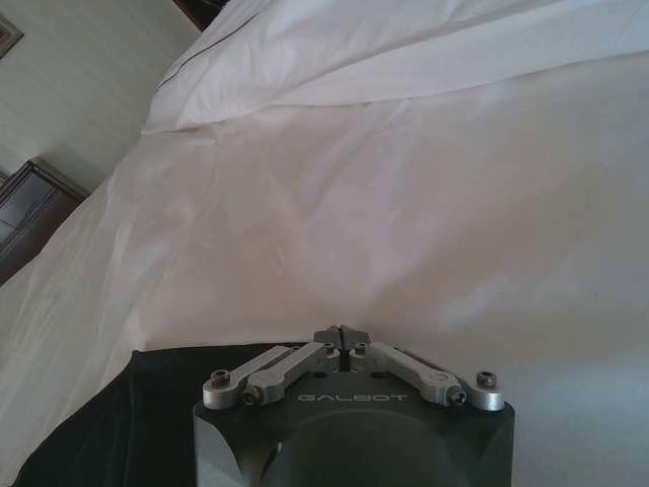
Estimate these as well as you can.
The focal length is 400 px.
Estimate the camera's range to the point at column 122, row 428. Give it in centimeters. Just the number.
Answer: 27.4
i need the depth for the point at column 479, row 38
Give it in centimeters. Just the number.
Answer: 22.1
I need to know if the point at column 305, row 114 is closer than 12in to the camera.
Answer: no
